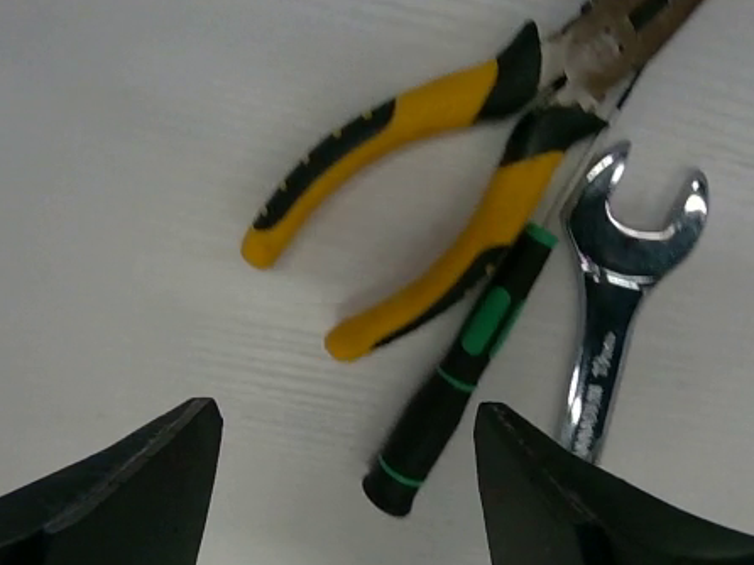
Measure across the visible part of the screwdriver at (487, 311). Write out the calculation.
True size ≈ 12.3 cm
Edges: (378, 508), (583, 142)
Size in pixels = √((583 − 378)² + (508 − 142)²) = 420 px
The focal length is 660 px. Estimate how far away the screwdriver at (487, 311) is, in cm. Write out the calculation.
Depth = focal length × true size ÷ size in pixels = 660 × 12.3 ÷ 420 = 19.3 cm
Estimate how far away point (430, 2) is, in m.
0.17
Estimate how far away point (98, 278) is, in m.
0.20
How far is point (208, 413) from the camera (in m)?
0.14
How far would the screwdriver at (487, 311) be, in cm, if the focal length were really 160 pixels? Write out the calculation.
Depth = focal length × true size ÷ size in pixels = 160 × 12.3 ÷ 420 = 4.7 cm
